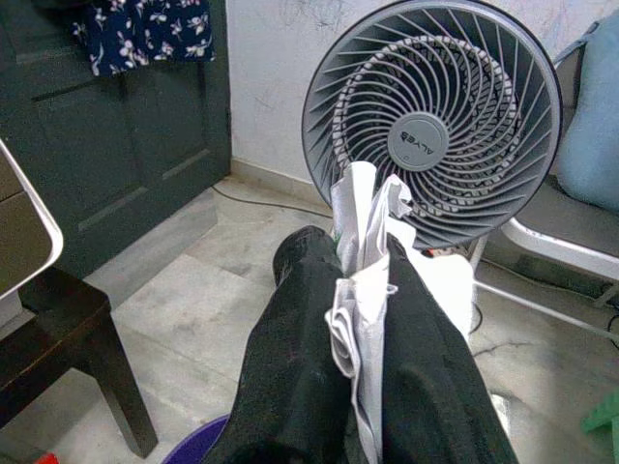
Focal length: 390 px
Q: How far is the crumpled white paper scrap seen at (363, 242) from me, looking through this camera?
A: Its depth is about 8 centimeters.
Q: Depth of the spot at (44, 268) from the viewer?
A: Depth: 43 centimeters.
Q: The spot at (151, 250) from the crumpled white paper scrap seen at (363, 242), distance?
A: Just about 121 centimeters.
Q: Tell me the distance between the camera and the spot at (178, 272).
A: It's roughly 113 centimeters from the lens.
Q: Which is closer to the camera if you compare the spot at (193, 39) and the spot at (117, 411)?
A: That's the spot at (117, 411).
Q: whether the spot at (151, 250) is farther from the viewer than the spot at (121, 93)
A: yes
